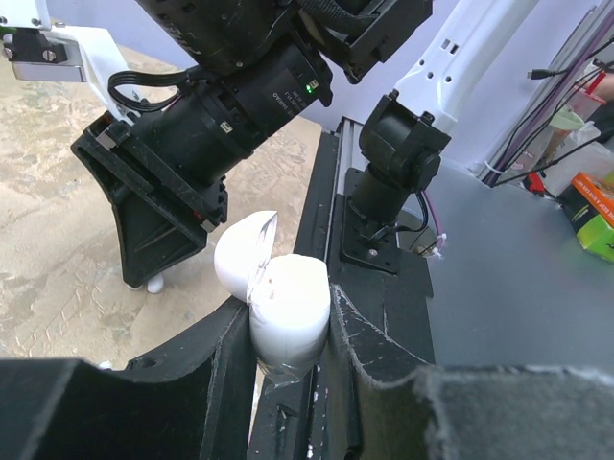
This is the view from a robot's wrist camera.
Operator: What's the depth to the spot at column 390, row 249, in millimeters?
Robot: That's 443 millimeters.
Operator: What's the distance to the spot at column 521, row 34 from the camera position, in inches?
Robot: Its depth is about 23.1 inches.
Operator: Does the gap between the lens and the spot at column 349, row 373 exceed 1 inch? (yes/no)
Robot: Yes
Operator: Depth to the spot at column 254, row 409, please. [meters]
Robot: 0.264 meters, roughly.
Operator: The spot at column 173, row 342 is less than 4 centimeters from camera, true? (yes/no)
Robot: No
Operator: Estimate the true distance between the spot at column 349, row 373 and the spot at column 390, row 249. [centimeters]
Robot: About 38.3 centimeters.
